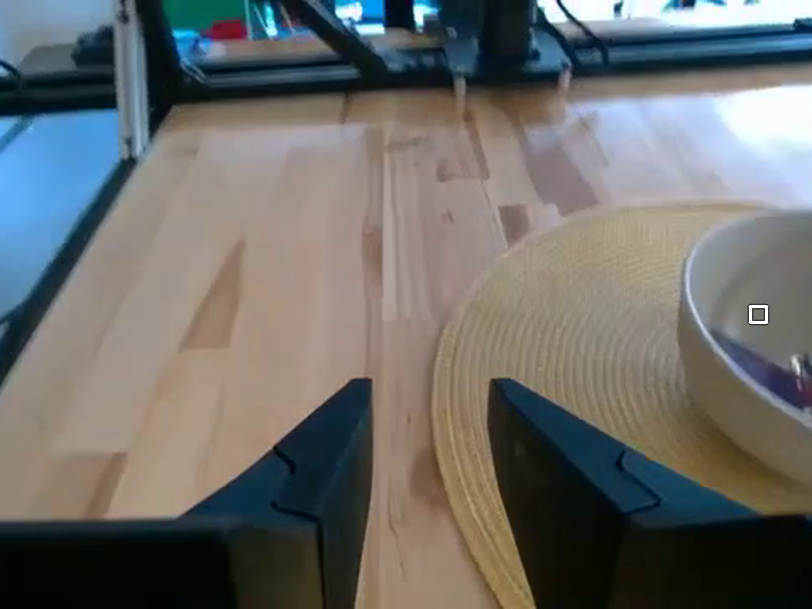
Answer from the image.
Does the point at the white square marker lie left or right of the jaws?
right
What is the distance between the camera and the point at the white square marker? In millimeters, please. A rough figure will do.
283 millimeters
